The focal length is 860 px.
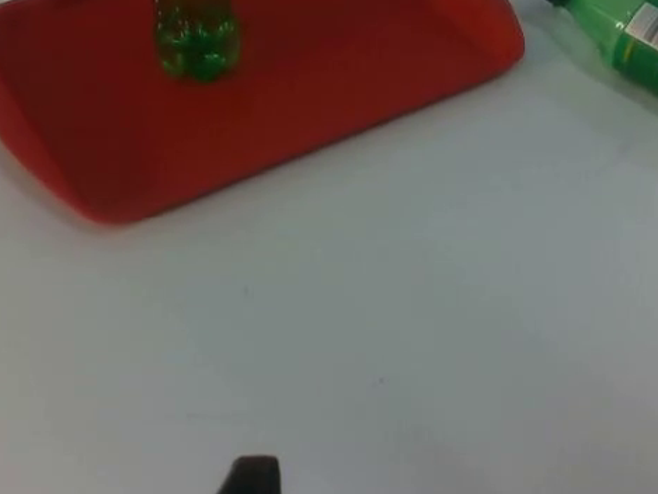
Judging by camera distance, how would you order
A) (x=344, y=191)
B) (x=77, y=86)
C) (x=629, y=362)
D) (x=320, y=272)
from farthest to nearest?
(x=77, y=86), (x=344, y=191), (x=320, y=272), (x=629, y=362)

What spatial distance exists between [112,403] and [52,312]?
0.239ft

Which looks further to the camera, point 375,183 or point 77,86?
point 77,86

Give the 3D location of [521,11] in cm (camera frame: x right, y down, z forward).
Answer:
(15.0, -18.4, 69.1)

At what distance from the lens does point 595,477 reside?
1.390 feet

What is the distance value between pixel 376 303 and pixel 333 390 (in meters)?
0.064

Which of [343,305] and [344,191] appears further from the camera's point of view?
[344,191]

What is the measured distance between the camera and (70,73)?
61.6cm

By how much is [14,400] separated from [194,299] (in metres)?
0.110

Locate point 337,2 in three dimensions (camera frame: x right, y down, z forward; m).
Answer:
(0.006, -0.192, 0.688)

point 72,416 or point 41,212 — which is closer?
point 72,416

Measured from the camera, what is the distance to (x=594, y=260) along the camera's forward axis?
519 millimetres

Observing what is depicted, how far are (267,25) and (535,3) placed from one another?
215 millimetres

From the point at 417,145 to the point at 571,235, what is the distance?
11.9 centimetres

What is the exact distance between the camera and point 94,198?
0.526 meters

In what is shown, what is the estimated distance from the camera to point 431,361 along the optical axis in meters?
0.465

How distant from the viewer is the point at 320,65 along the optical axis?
633 millimetres

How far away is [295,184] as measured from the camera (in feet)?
1.820

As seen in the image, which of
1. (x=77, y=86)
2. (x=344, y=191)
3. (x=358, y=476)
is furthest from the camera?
(x=77, y=86)

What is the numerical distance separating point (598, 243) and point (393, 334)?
0.146m

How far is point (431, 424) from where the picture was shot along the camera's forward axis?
439mm

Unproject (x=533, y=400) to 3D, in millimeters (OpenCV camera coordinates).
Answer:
(107, 80, 451)

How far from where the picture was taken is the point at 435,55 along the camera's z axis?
64.4cm
